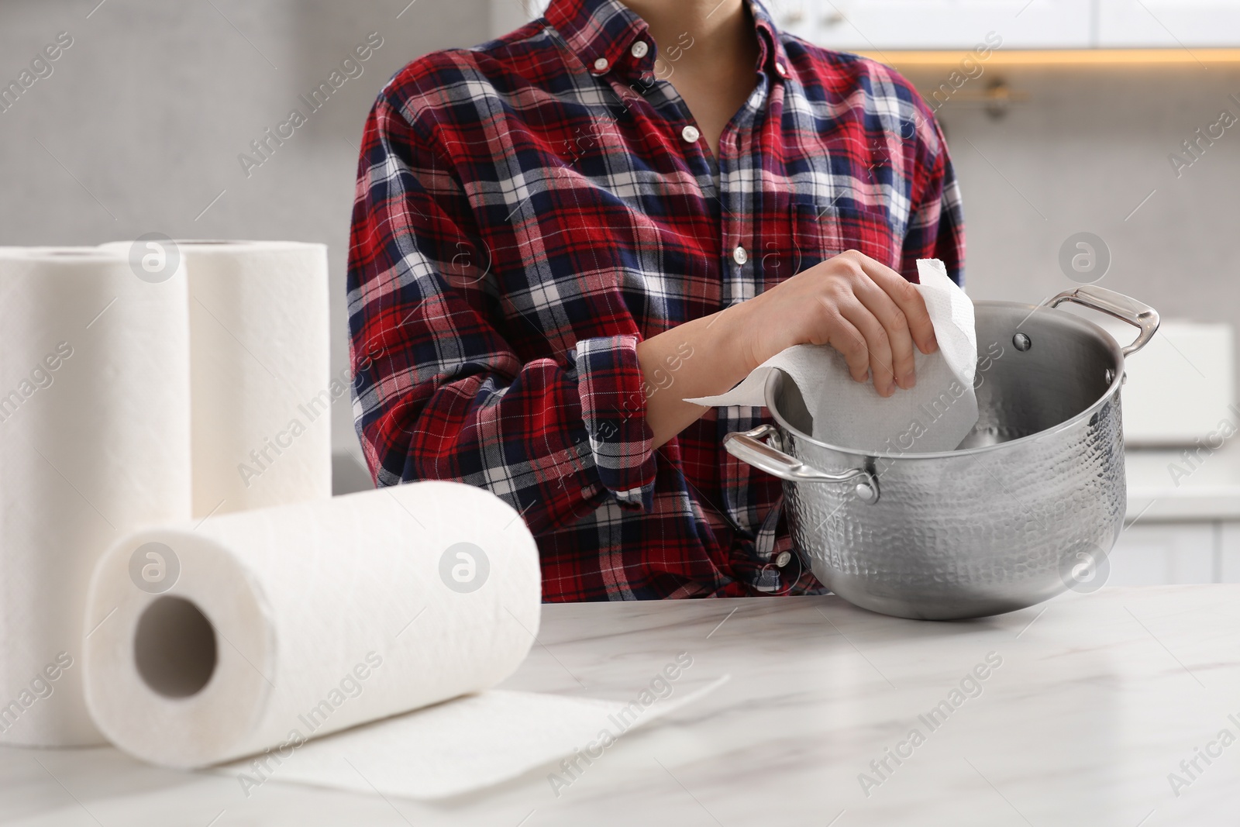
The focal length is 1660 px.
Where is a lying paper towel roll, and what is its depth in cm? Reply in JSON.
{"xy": [307, 620], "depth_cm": 79.4}
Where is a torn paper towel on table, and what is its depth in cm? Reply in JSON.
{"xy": [458, 744], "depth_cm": 84.1}
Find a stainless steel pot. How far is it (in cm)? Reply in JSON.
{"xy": [977, 486], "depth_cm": 95.6}
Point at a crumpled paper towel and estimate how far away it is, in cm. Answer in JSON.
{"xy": [865, 403], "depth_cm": 106.5}
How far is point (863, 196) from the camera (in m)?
1.428
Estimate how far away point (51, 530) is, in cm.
82.0
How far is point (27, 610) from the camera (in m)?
0.824
